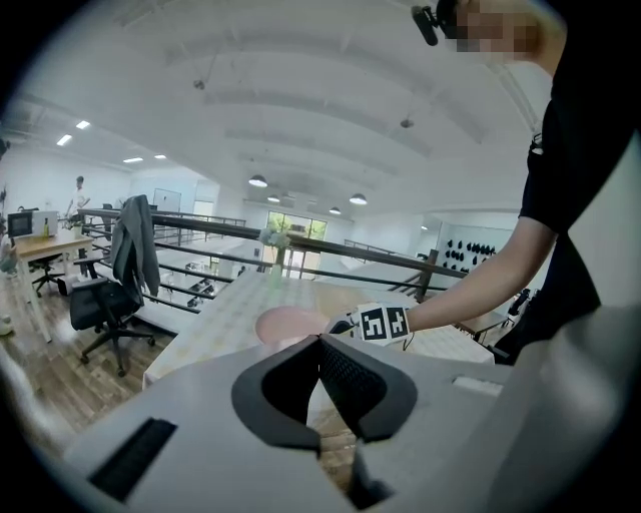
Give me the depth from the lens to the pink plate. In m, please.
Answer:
Estimated at 0.478 meters.
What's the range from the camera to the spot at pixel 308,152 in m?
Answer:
Depth: 3.761 meters.
